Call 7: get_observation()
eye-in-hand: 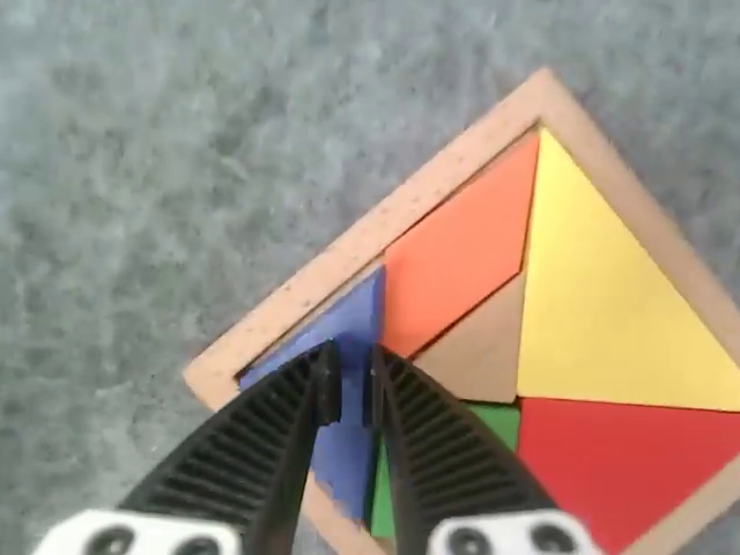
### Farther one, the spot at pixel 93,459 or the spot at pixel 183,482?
The spot at pixel 93,459

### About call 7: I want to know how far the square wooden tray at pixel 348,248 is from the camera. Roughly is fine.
About 14 centimetres

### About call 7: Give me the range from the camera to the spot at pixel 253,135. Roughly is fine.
About 15 centimetres

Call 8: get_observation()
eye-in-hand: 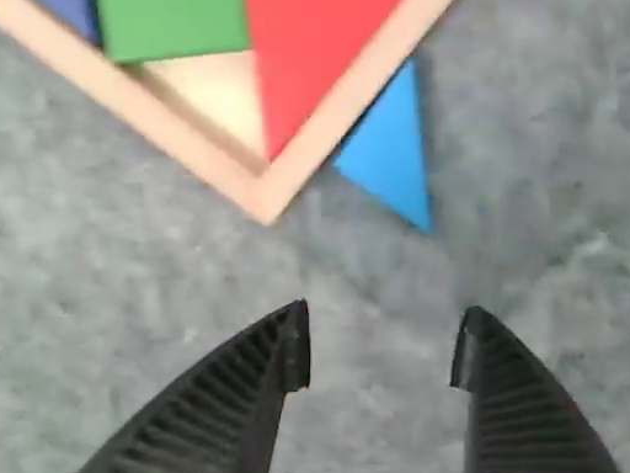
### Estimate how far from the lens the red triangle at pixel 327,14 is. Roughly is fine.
About 14 centimetres

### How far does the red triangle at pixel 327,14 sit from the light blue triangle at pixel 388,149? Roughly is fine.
About 4 centimetres

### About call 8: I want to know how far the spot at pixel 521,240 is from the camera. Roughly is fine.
About 17 centimetres

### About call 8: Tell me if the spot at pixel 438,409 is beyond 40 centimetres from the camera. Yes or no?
No

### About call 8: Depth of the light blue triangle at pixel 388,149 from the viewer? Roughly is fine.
About 15 centimetres

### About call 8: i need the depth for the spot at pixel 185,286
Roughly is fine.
About 17 centimetres

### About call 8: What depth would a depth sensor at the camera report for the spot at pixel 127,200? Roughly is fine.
About 17 centimetres

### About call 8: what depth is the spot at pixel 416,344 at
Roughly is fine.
About 18 centimetres

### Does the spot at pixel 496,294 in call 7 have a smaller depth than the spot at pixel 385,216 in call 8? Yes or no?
Yes

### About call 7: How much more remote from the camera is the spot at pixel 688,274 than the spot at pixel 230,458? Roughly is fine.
About 5 centimetres

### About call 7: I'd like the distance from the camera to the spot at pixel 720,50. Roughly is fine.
About 15 centimetres

